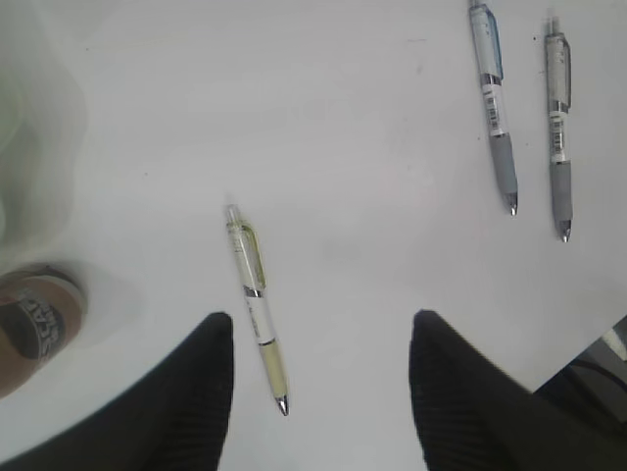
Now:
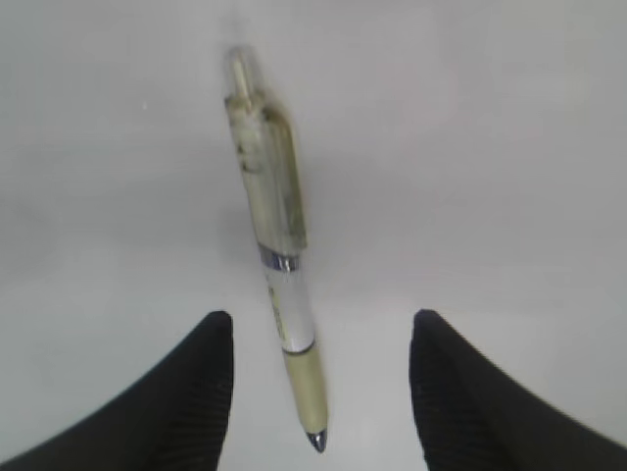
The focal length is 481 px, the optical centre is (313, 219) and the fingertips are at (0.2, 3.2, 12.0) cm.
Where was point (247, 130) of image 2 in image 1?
[235, 234]
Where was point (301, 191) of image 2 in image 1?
[260, 261]
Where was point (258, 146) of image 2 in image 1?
[240, 240]
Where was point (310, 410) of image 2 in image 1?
[276, 382]
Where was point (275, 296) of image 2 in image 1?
[252, 311]
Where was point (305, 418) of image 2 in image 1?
[273, 387]
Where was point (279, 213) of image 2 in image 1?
[252, 271]
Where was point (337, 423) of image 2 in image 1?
[294, 393]
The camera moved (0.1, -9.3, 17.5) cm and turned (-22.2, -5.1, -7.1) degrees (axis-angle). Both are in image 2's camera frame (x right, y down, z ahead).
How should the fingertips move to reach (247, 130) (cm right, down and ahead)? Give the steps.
Same point in image 1: (235, 234)
Lens distortion: small
Without the rotation = (235, 234) rotated by (22.2, 5.1, 7.1) degrees = (286, 33)
Parallax in y = 33 - 130 = -97 px
Pixels from centre = 33 - 219 = -186 px
Depth = (focal length * move down - pixels from centre * move ahead) / parallax = (481 * (-9.3) - (-186) * 17.5) / (-97) = (-4473.3 - (-3255)) / (-97) = -1218.3 / (-97) = 12.6 cm
Right of the camera = (x - centre x) * depth / focal length = (247 - 313) * 12.6 / 481 = -1.7 cm
Down from the camera = (y - centre y) * depth / focal length = (130 - 219) * 12.6 / 481 = -2.3 cm
From the fingertips = (right, down, depth) - fingertips = (-1.7, -2.3, 12.6) - (0.2, 3.2, 12.0) = (-1.9, -5.5, 0.6) cm
Between the fingers? no
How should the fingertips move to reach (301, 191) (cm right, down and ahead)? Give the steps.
Same point in image 1: (260, 261)
Lens distortion: small
Without the rotation = (260, 261) rotated by (22.2, 5.1, 7.1) degrees = (309, 66)
Parallax in y = 66 - 191 = -125 px
Pixels from centre = 66 - 219 = -153 px
Depth = (focal length * move down - pixels from centre * move ahead) / parallax = (481 * (-9.3) - (-153) * 17.5) / (-125) = (-4473.3 - (-2677.5)) / (-125) = -1795.8 / (-125) = 14.4 cm
Right of the camera = (x - centre x) * depth / focal length = (301 - 313) * 14.4 / 481 = -0.4 cm
Down from the camera = (y - centre y) * depth / focal length = (191 - 219) * 14.4 / 481 = -0.8 cm
From the fingertips = (right, down, depth) - fingertips = (-0.4, -0.8, 14.4) - (0.2, 3.2, 12.0) = (-0.6, -4.0, 2.4) cm
Between the fingers? no
